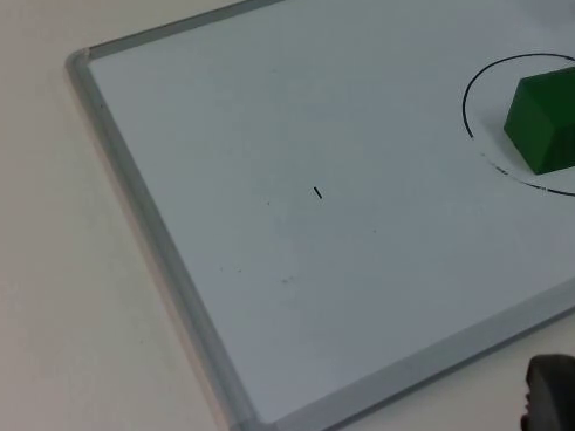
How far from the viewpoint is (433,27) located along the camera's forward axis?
2.054ft

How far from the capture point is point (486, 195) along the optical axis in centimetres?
50.1

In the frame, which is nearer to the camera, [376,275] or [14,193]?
[376,275]

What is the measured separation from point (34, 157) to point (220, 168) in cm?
14.2

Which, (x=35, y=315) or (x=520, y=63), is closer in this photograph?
(x=35, y=315)

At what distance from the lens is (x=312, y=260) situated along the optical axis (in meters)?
0.470

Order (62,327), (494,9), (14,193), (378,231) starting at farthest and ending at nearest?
(494,9) → (14,193) → (378,231) → (62,327)

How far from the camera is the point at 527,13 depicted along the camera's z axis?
634 millimetres

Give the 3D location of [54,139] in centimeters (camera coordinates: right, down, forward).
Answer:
(-17.9, -5.8, 55.6)

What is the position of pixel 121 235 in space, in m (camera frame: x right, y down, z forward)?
(-0.114, 0.014, 0.492)

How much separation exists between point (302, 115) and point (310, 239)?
0.404ft

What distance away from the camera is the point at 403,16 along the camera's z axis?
2.092 ft

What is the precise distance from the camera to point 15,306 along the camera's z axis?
458 millimetres

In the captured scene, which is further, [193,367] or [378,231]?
[378,231]

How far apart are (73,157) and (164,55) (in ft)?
0.428

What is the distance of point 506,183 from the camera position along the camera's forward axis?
1.662ft

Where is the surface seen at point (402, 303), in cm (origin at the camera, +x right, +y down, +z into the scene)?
(7.1, 5.5, 44.6)

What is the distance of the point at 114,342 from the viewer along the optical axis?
438 millimetres

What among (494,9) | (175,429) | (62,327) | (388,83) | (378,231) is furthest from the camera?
(494,9)

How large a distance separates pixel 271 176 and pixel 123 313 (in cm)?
14.5

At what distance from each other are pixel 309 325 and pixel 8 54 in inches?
14.93

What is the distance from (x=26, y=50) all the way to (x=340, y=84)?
0.277 m

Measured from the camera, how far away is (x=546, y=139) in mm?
486
